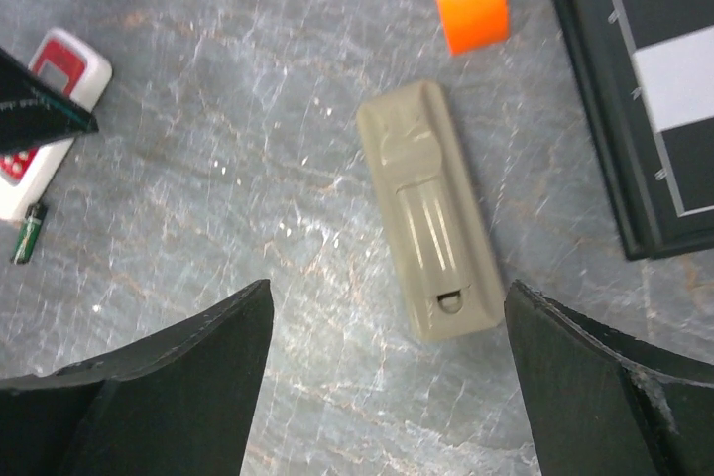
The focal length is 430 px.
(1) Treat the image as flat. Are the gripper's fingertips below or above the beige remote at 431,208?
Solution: below
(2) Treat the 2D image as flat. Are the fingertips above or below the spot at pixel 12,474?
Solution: above
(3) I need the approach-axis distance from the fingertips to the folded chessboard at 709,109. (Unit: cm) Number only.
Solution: 6.5
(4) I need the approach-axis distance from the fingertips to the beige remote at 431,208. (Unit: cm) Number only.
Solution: 6.3
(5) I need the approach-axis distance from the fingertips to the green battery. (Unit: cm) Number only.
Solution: 11.1
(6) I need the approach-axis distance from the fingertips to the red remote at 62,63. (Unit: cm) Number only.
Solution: 18.9
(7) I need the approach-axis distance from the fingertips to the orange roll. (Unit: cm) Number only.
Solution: 13.7
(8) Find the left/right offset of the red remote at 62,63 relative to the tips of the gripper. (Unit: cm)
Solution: 22.0 to the left
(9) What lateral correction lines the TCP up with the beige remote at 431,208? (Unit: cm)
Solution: 2.0 to the right
